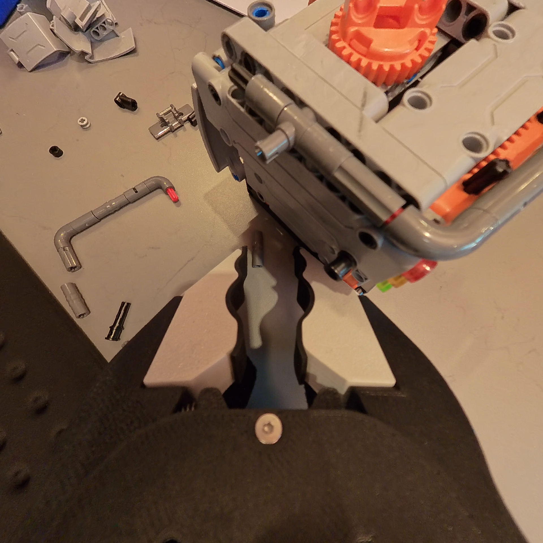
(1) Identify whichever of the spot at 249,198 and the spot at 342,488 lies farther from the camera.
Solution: the spot at 249,198
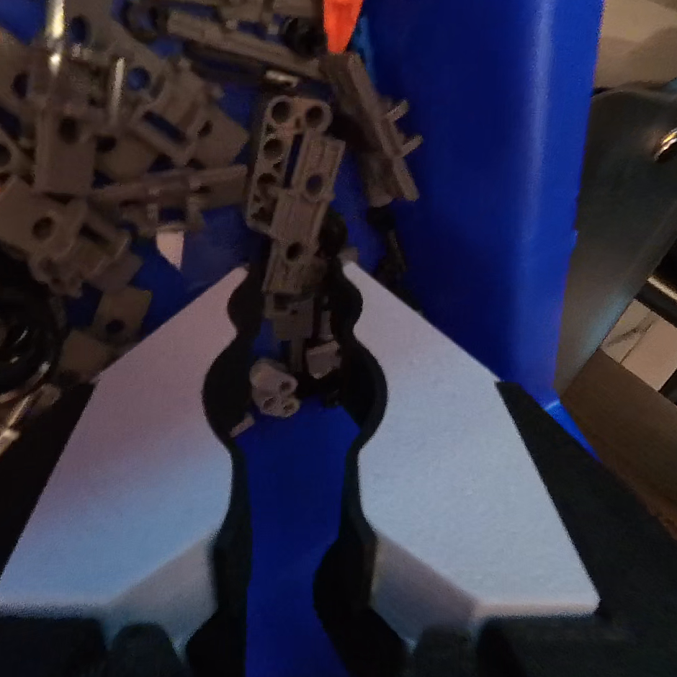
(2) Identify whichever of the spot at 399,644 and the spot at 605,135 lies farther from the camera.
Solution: the spot at 605,135
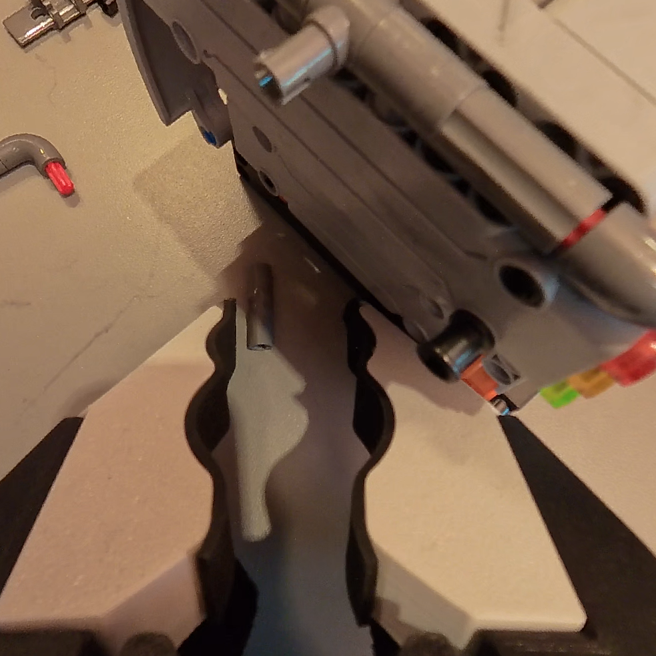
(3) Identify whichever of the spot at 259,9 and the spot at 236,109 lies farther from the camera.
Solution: the spot at 236,109
